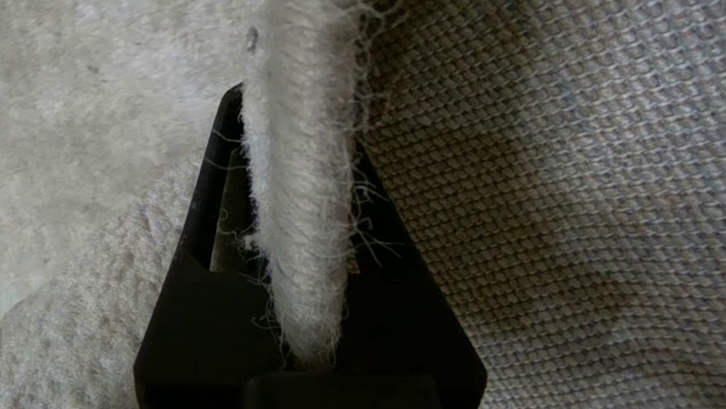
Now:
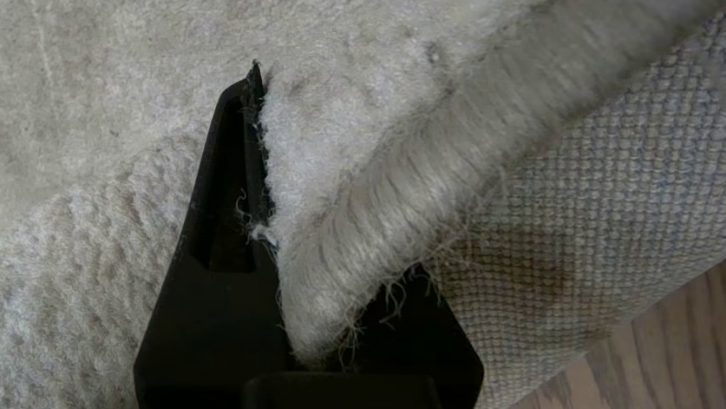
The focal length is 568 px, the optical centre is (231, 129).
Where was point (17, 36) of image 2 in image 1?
out of view
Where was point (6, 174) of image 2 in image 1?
out of view
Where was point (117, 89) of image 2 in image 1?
[91, 11]
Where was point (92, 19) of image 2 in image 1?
out of view
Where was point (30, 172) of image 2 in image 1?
[4, 120]
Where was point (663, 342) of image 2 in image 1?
out of view
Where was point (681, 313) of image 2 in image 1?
out of view
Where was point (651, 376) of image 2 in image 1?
out of view
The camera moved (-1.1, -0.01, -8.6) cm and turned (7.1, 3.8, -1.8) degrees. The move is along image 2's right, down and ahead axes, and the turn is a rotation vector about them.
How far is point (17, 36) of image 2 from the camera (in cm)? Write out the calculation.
In image 1: out of view, so can't triangulate
Estimated depth ≈ 37.4 cm
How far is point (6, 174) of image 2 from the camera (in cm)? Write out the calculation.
In image 1: out of view, so can't triangulate
Estimated depth ≈ 41.9 cm
